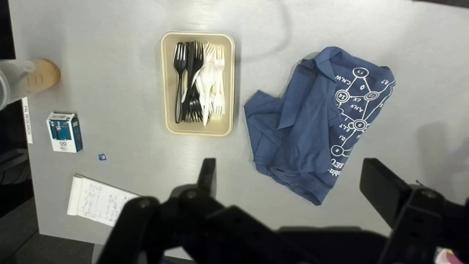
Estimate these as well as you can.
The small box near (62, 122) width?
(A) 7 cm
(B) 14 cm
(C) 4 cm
A
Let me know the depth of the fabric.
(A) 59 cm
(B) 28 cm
A
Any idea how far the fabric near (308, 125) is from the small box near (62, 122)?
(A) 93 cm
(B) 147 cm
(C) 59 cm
C
